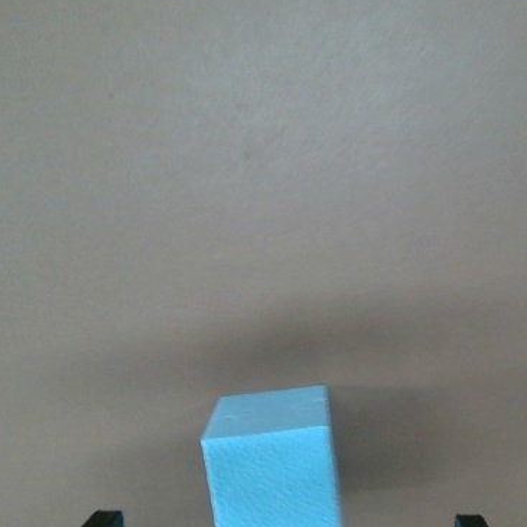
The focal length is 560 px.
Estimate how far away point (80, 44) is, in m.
0.258
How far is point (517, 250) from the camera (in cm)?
28.5
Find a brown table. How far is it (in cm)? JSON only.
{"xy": [322, 150], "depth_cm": 27.2}
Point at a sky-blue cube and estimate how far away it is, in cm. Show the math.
Position in the image: (275, 467)
Opposite edges: (207, 476), (335, 462)
Size in the image = √((335 - 207)² + (476 - 462)²) = 129 px
True size ≈ 4.8 cm
Distance = focal length × true size / size in the image = 560 × 4.8 / 129 = 20.8 cm
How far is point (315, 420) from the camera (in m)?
0.219
